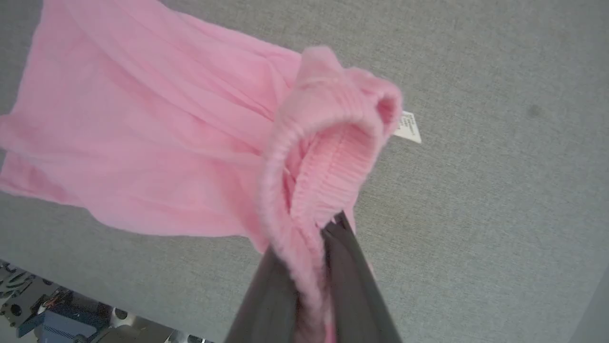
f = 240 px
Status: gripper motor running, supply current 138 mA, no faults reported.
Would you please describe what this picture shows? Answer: A dark gripper is at a piece of pink fabric with a small white tag, above a plain grey surface, with some mechanical parts visible in the bottom-left corner.
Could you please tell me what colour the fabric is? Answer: The fabric is pink.
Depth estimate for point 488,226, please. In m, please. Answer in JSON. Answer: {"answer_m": 0.18}
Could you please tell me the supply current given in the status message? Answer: The supply current is 138 mA.
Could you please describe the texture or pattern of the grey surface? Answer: The grey surface has a fine, speckled texture.
